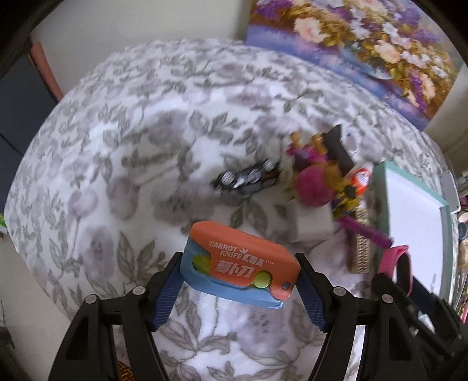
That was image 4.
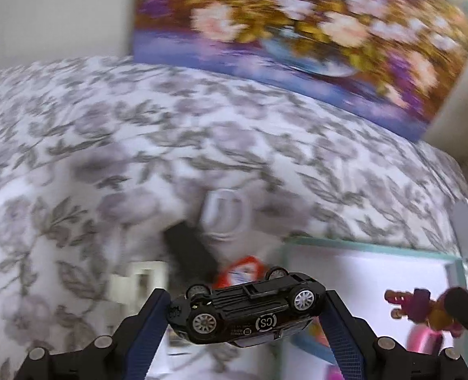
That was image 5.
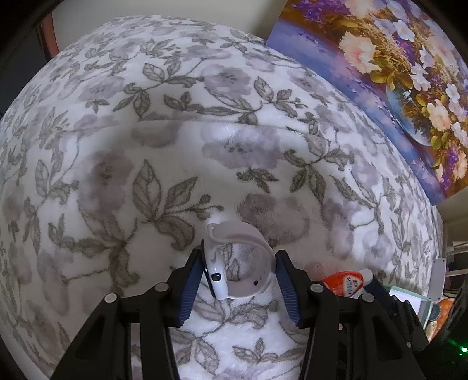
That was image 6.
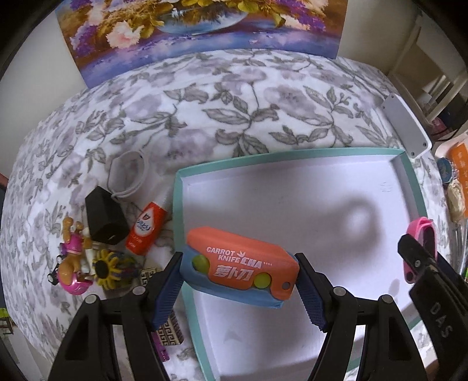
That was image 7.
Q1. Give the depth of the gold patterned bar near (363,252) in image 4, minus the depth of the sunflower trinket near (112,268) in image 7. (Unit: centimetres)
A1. 4.5 cm

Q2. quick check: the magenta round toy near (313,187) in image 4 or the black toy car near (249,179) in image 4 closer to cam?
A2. the magenta round toy

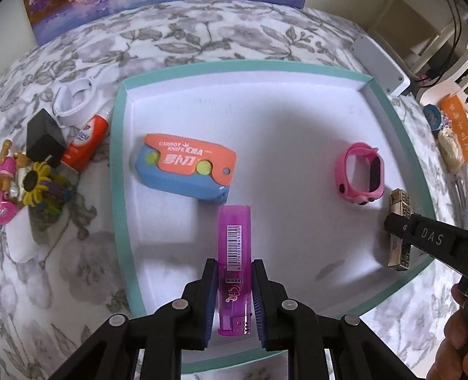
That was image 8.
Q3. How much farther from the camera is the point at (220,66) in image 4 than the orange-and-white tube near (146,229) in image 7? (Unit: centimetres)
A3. 13.2 cm

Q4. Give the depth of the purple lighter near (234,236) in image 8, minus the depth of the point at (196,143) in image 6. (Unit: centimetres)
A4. -3.2 cm

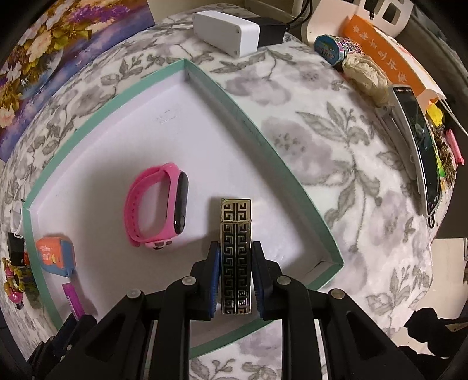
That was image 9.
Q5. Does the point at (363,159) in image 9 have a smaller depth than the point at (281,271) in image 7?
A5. nope

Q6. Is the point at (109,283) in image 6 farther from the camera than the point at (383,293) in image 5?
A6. nope

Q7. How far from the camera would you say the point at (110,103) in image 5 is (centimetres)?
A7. 33.2 cm

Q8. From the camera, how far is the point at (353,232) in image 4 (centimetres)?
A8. 18.1 cm

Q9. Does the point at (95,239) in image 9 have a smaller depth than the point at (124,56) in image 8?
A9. yep

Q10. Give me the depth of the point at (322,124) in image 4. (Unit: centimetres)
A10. 24.1 cm

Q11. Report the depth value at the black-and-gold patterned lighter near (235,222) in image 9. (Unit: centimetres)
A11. 11.5 cm

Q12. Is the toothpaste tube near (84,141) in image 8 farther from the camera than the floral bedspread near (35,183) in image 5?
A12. nope

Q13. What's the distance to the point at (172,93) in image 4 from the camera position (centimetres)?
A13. 24.8 cm

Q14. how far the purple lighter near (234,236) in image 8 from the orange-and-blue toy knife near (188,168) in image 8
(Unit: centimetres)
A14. 5.4 cm

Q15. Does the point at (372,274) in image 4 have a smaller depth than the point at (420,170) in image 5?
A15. yep

